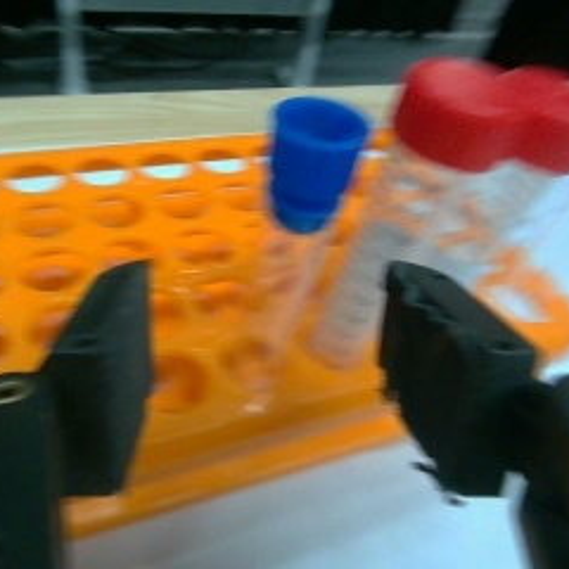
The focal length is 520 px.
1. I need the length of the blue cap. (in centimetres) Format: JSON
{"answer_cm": 2.2}
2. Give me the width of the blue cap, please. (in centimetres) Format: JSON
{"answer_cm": 1.3}
